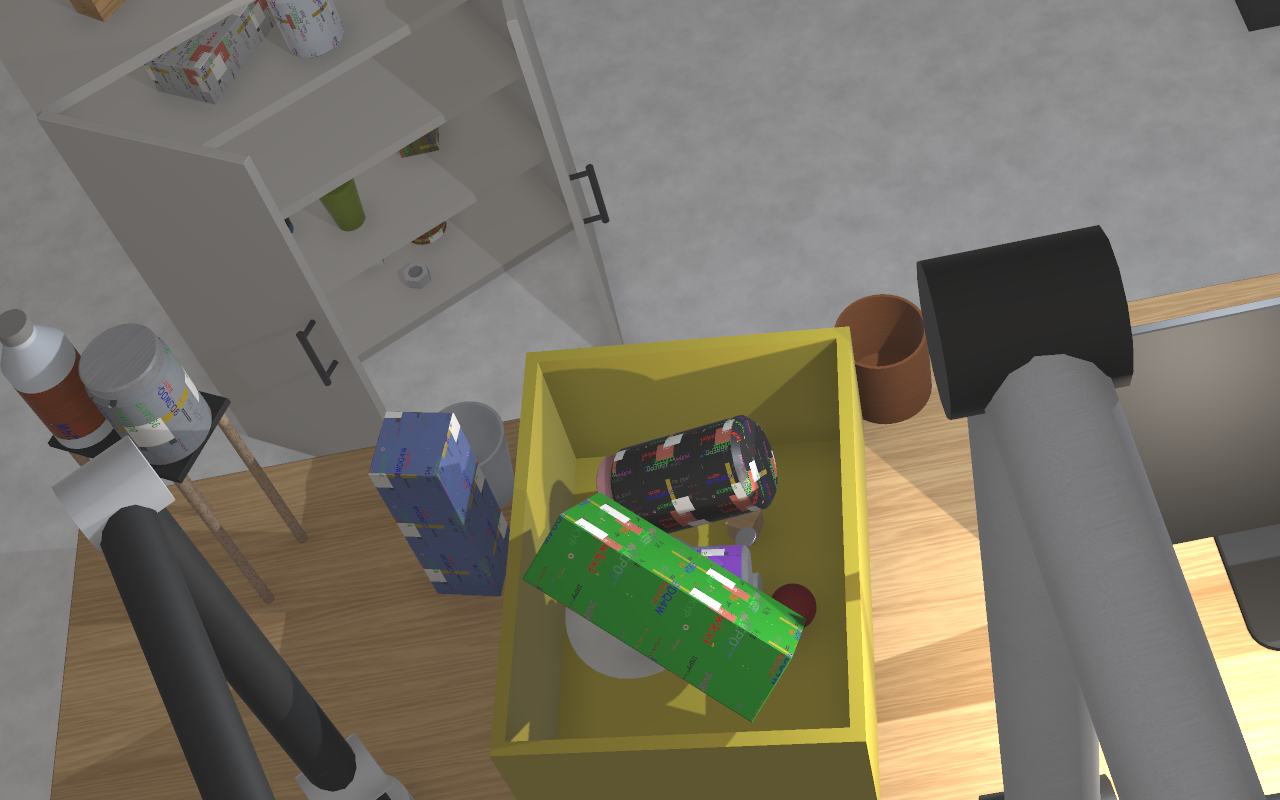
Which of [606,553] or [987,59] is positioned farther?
[987,59]

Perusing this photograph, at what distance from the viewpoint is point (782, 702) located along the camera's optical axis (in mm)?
1545

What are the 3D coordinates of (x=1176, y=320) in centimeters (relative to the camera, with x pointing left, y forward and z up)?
(-38.1, 122.7, 5.6)

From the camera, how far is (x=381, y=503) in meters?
1.752

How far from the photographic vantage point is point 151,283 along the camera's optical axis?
7.905 ft

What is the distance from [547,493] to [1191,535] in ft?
1.871

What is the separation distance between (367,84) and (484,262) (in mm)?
374

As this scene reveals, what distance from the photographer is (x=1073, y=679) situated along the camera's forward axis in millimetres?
1092

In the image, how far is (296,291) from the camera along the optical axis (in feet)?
7.377

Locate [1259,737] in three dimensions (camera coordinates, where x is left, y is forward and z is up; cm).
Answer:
(-52.0, 145.1, -28.3)

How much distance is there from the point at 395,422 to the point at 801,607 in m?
0.398

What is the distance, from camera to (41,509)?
273.0cm

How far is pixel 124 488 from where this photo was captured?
1169 mm

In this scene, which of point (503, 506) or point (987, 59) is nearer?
point (503, 506)

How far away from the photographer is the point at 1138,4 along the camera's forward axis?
2.913 m

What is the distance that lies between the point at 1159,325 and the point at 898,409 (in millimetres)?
468

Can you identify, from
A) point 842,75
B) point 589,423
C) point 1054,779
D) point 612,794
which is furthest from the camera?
point 842,75
